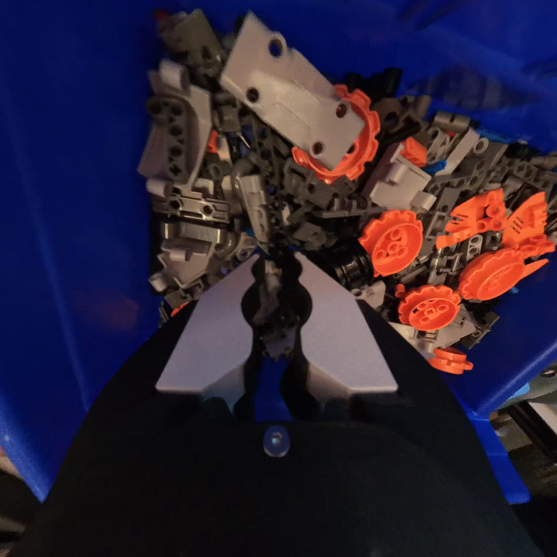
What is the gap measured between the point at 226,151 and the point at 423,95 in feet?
0.313

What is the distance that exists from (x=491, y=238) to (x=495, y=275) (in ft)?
0.083

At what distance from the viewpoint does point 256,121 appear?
0.104 m

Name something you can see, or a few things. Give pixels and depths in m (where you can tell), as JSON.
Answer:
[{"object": "orange toothed ring", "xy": [362, 137]}, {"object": "black tyre", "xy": [352, 267], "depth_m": 0.123}, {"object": "blue bin", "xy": [75, 211], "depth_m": 0.077}]

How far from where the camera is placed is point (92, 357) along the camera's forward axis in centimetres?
10.1

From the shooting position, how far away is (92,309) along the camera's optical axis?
95 mm

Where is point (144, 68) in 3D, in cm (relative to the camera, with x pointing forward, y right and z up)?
(9.7, -5.6, 8.7)

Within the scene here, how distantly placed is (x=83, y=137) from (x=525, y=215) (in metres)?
0.233

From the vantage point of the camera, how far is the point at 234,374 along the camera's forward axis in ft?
0.220

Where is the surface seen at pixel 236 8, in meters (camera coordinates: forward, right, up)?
(0.081, -0.015, 0.094)

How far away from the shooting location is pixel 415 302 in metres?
0.167

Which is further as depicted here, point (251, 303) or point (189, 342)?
point (251, 303)

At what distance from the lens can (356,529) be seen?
0.038m

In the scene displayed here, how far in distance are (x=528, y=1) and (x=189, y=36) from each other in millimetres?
102

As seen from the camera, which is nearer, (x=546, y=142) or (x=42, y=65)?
(x=42, y=65)

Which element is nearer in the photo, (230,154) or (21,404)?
(21,404)

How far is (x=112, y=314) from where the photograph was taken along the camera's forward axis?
0.110m

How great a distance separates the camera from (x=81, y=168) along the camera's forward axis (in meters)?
0.077
